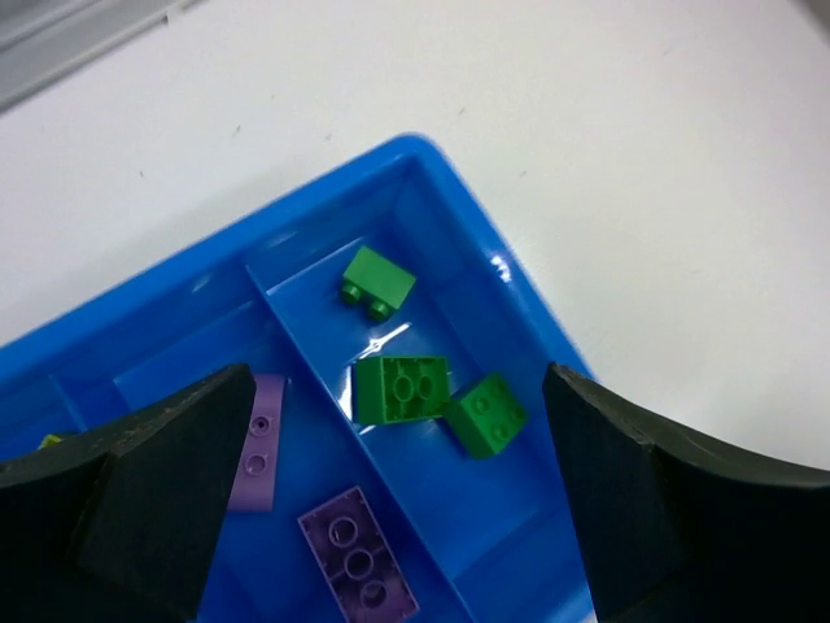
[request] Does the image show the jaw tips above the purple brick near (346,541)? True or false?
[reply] True.
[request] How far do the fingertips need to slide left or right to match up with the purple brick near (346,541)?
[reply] Measured sideways from the fingers, the position of the purple brick near (346,541) is 0.027 meters left.
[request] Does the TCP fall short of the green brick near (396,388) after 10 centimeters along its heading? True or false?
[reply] false
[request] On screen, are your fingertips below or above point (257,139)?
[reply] In the photo, the fingertips are below point (257,139).
